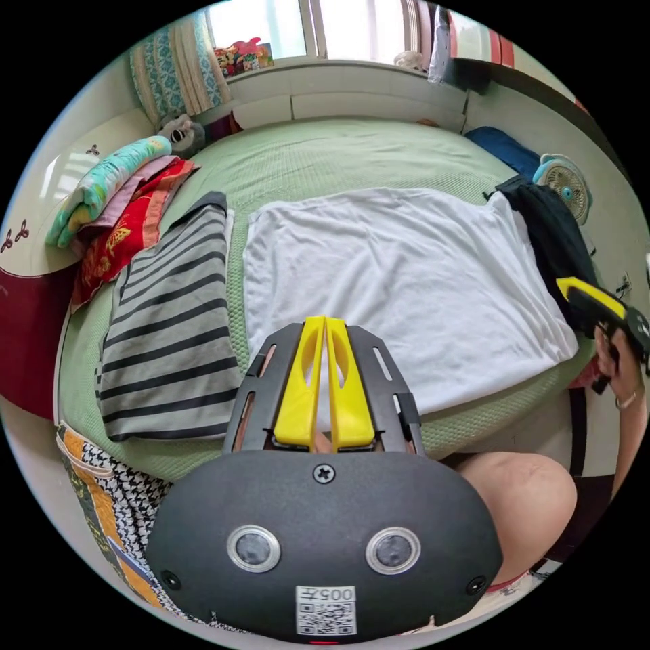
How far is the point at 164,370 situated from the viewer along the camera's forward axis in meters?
0.208

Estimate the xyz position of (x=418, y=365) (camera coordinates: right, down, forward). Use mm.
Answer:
(123, 48, 235)

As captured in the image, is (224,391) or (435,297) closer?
(224,391)

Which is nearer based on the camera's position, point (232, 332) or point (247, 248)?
point (232, 332)

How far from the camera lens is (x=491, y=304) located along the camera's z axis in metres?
0.254

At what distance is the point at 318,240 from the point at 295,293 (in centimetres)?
10.9

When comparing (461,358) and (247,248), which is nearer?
(461,358)

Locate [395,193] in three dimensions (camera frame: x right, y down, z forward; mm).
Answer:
(149, -296, 338)

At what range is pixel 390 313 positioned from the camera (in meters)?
0.261

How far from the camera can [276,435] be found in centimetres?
6.2

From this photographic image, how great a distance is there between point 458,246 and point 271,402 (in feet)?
1.340

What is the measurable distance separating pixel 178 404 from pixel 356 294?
0.305 metres

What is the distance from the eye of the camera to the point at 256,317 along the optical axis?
261 mm

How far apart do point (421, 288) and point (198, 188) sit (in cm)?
79.2

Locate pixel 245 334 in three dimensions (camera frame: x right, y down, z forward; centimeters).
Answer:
(-11.7, 0.8, 25.7)

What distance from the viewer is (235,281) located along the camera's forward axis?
0.926 feet

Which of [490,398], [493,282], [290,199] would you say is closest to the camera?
[490,398]

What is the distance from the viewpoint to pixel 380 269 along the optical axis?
0.284m

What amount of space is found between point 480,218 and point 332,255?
399 millimetres

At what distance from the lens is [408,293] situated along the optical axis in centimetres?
26.9

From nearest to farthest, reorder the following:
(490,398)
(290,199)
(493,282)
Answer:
1. (490,398)
2. (493,282)
3. (290,199)

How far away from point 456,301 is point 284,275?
277 mm

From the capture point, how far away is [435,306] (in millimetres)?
260
